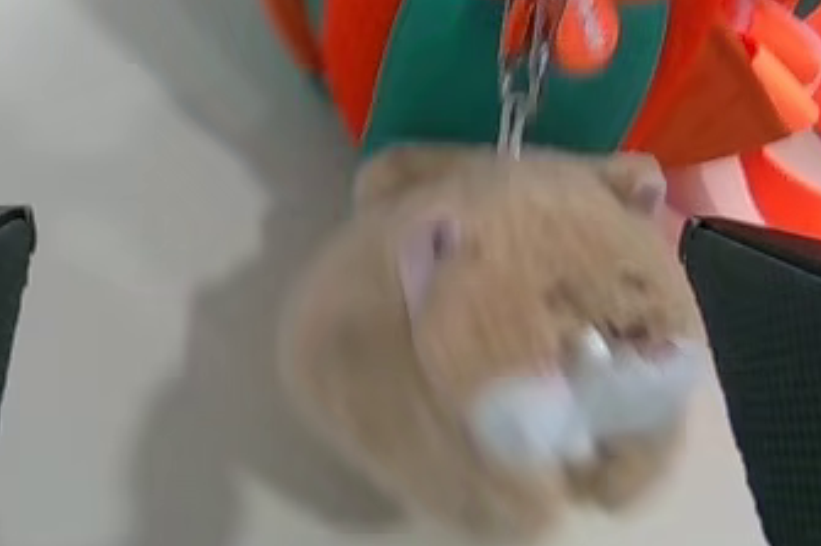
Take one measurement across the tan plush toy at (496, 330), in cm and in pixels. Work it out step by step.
Physical size ≈ 5.8 cm
Opposite edges: (486, 536), (505, 154)
Apparent size = √((505 − 486)² + (536 − 154)²) = 382 px
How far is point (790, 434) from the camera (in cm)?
8.4
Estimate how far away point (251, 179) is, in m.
0.221
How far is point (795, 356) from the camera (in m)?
0.084
